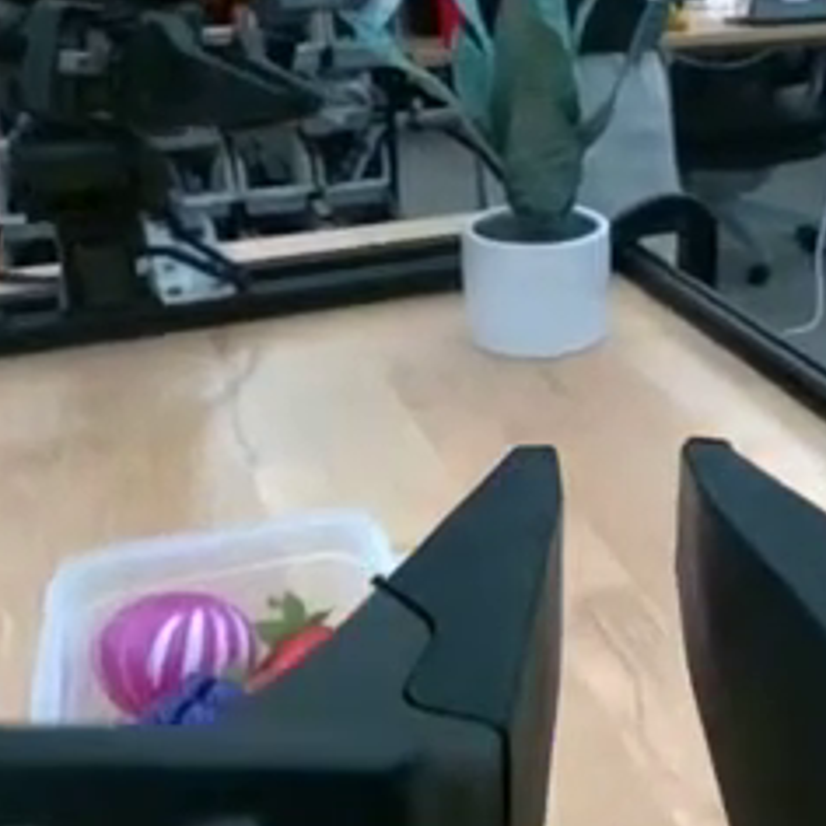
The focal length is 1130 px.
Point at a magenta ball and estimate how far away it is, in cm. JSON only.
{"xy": [176, 638], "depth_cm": 38.0}
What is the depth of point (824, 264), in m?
3.53
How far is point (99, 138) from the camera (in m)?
0.70
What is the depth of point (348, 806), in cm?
3.4
